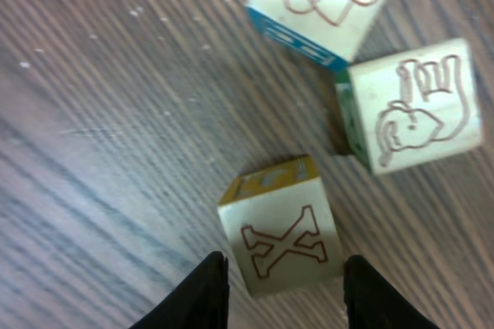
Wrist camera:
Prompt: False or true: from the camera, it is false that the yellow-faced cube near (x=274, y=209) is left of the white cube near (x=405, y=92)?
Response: false

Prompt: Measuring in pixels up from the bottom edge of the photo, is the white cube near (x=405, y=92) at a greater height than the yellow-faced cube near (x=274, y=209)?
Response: yes

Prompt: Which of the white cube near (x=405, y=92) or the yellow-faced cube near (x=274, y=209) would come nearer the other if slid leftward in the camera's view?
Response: the white cube

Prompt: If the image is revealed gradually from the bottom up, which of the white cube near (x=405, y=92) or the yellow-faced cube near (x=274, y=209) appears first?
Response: the yellow-faced cube

